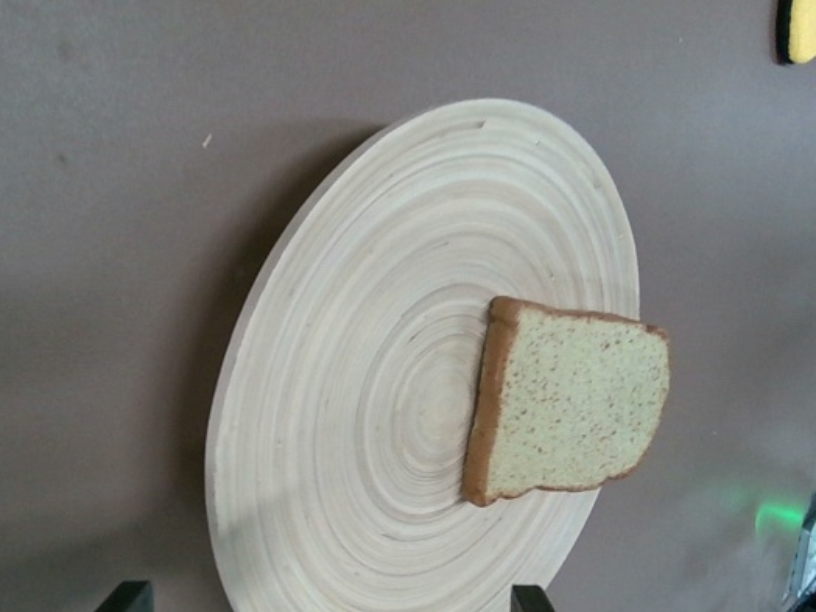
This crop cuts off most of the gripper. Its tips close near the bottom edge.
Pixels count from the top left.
- where's the bread from the tool tip, lateral vertical and depth
Use a full sentence.
- The move that takes the tool tip to the bread, in its own frame, is 12.6 cm right, 3.6 cm up and 18.7 cm forward.
